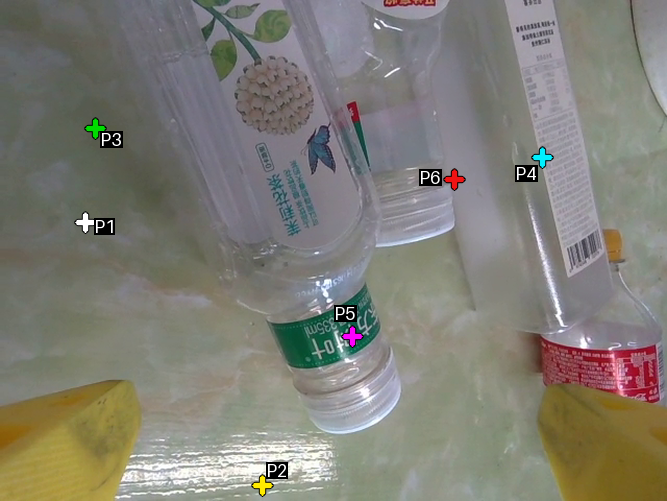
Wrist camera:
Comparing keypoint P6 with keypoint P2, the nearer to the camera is keypoint P2.
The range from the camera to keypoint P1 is 144 mm.
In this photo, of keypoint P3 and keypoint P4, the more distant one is keypoint P4.
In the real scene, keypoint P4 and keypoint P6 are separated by 43 mm, point to point.
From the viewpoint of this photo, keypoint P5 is 143 mm away.
